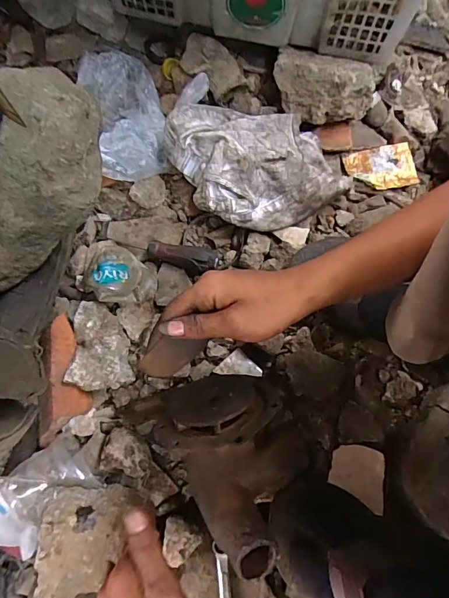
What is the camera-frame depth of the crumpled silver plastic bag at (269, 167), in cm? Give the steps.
Opposite edges: (169, 160), (350, 179)
Physical size across the line of sight: about 25.5 cm
Size in the image = sqrt((350 - 169)^2 + (179 - 160)^2) = 182 px
Focal length: about 400 px
Depth = focal length * physical size / size in the image = 400 * 25.5 / 182 = 56.0 cm
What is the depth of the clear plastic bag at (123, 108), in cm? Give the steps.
Opposite edges: (103, 51), (140, 180)
Physical size across the line of sight: about 20.3 cm
Size in the image = sqrt((140 - 103)^2 + (180 - 51)^2) = 134 px
Depth = focal length * physical size / size in the image = 400 * 20.3 / 134 = 60.6 cm
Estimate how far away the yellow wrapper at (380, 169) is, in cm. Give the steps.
Opposite edges: (345, 172), (412, 156)
Physical size across the line of sight: about 10.6 cm
Size in the image = sqrt((412 - 345)^2 + (172 - 156)^2) = 69 px
Depth = focal length * physical size / size in the image = 400 * 10.6 / 69 = 61.4 cm
